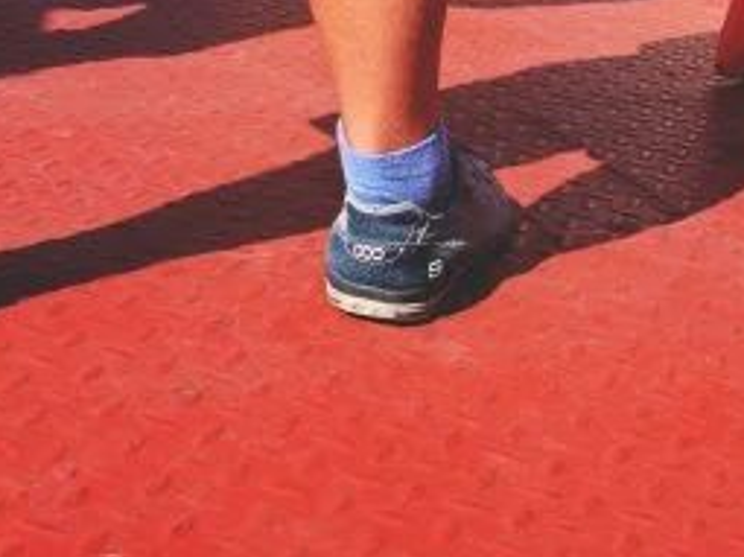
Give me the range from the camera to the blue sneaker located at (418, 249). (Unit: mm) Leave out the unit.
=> 2129
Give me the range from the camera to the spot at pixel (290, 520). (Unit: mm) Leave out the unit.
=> 1873
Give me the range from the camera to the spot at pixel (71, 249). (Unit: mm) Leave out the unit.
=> 2212
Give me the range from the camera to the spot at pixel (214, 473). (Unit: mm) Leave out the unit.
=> 1912
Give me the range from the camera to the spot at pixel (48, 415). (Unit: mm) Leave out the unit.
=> 1960
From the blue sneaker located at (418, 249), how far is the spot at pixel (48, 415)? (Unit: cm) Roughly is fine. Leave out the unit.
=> 35
